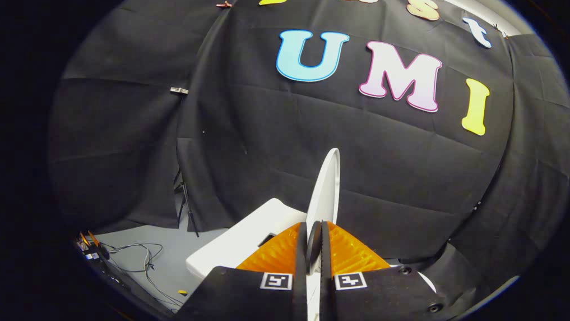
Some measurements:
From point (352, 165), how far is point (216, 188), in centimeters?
97.9
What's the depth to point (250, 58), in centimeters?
83.6
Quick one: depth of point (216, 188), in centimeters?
127.4
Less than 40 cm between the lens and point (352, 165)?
No
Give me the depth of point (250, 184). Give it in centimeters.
110.5
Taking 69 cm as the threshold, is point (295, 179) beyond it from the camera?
Yes
